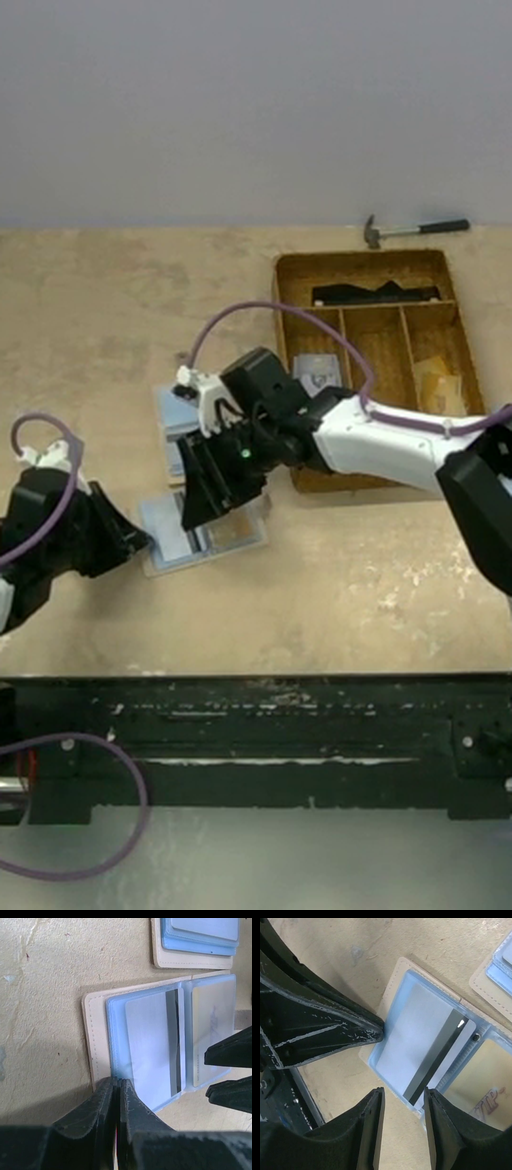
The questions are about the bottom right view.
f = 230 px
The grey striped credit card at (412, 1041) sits 6 cm from the gripper's fingertips.
